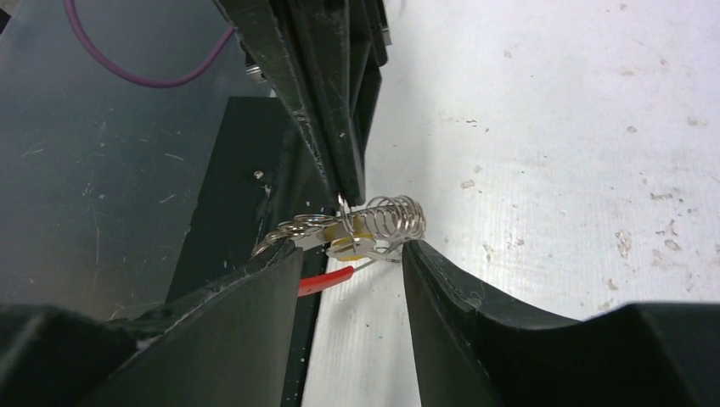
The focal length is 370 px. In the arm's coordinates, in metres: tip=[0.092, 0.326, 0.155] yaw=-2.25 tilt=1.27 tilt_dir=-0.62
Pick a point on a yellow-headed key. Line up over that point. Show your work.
Yellow-headed key: pixel (355, 240)
Going straight down, the gripper lands at: (385, 300)
Gap right in the picture ≈ -0.002 m
Gap up in the picture ≈ 0.011 m
Picture right, in the arm's axes = (cos(yaw), sin(yaw)) = (cos(-2.25), sin(-2.25)) = (-0.628, -0.778)
Picture up, in the arm's axes = (-sin(yaw), cos(yaw)) = (0.778, -0.628)
Move = gap right × picture right + gap up × picture up = -0.002 × (-0.628, -0.778) + 0.011 × (0.778, -0.628) = (0.010, -0.005) m
New position = tip + move = (0.092, 0.326) + (0.010, -0.005) = (0.102, 0.321) m
Length of the move = √(0.010² + (-0.005)²) = 0.011 m
Lined up before the move (within 0.02 m)? 0.011 < 0.02, so yes
